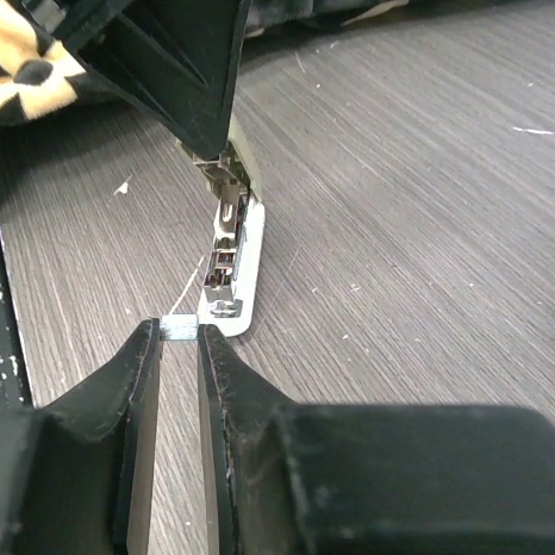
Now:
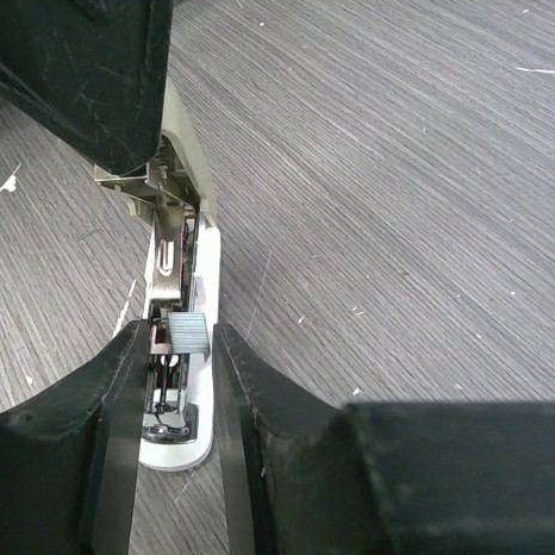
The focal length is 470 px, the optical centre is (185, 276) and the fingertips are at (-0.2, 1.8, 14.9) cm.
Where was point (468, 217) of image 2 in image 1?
[449, 232]
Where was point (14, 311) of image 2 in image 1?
[121, 269]
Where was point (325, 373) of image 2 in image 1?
[326, 323]
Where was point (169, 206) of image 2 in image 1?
[231, 184]
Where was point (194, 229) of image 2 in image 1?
[246, 203]
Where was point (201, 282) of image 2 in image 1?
[246, 253]
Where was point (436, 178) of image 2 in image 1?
[430, 203]
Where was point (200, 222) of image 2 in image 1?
[250, 197]
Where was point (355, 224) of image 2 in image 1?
[364, 231]
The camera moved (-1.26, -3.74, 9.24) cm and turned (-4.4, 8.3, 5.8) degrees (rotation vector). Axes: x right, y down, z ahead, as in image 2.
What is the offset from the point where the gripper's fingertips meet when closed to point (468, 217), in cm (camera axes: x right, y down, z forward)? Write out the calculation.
In image 1: (449, 232)
Lens distortion: small
Corrected for the turn = (449, 232) rotated by (4.4, -8.3, -5.8) degrees = (361, 178)
Shift in x = 361 - 468 = -107 px
Pixels from centre = 361 - 185 = 176 px
Depth = (focal length * move right - pixels from centre * move ahead) / shift = (470 * (-1.26) - 176 * 9.24) / (-107) = (-592.2 - 1626.24) / (-107) = -2218.44 / (-107) = 20.7 cm
Right of the camera: about 12.6 cm
Down from the camera: about -2.7 cm
Offset = (right, down, depth) - fingertips = (12.6, -2.7, 20.7) - (-0.2, 1.8, 14.9) = (12.8, -4.5, 5.8) cm
Between the fingers? no
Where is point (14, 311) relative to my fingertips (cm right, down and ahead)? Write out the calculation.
In image 1: (121, 269)
Lens distortion: small
Corrected for the turn = (121, 269) rotated by (4.4, -8.3, -5.8) degrees = (47, 242)
Shift in y = 242 - 311 = -69 px
Pixels from centre = 242 - 276 = -34 px
Depth = (focal length * move down - pixels from centre * move ahead) / shift = (470 * (-3.74) - (-34) * 9.24) / (-69) = (-1757.8 - (-314.16)) / (-69) = -1443.64 / (-69) = 20.9 cm
Right of the camera = (x - centre x) * depth / focal length = (14 - 185) * 20.9 / 470 = -7.6 cm
Down from the camera = (y - centre y) * depth / focal length = (311 - 276) * 20.9 / 470 = 1.6 cm
Offset = (right, down, depth) - fingertips = (-7.6, 1.6, 20.9) - (-0.2, 1.8, 14.9) = (-7.4, -0.2, 6.0) cm
Between the fingers? no
